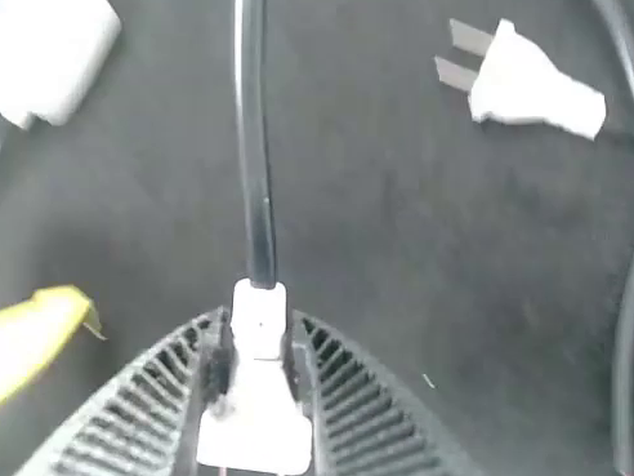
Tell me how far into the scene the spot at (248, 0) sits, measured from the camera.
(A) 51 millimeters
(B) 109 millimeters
(B)
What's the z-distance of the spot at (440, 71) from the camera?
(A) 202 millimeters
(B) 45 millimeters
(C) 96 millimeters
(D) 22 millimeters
(A)
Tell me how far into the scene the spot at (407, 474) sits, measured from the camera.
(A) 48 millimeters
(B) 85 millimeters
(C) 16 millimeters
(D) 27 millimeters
(B)
